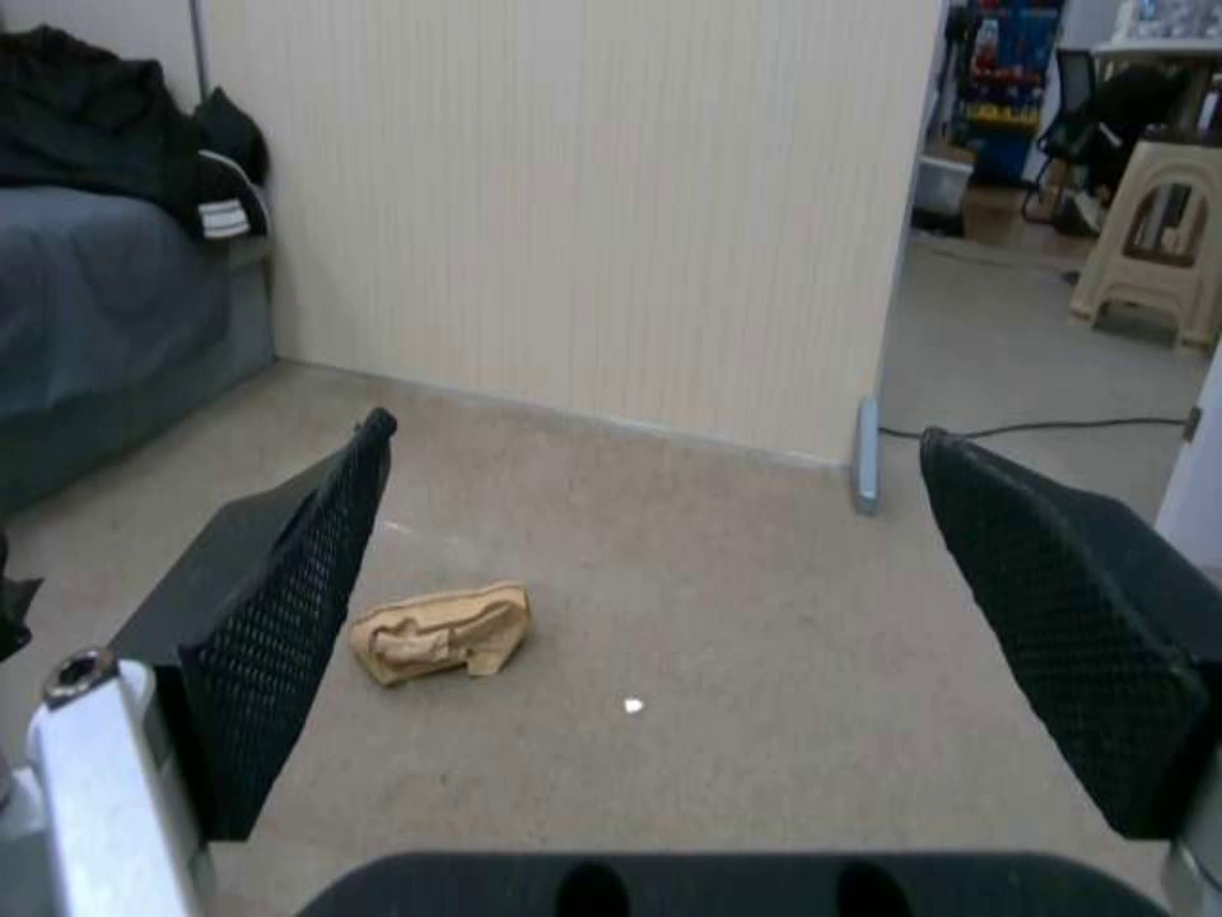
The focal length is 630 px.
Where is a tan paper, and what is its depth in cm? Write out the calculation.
Pixel: (472, 628)
Opposite edges: (355, 652), (529, 623)
Size in the image = √((529 − 355)² + (652 − 623)²) = 176 px
Physical size ≈ 18.3 cm
Distance from the camera = focal length × physical size ÷ size in the image = 630 × 18.3 ÷ 176 = 65.5 cm
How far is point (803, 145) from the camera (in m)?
1.015
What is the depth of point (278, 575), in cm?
8.6
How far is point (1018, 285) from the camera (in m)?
2.579
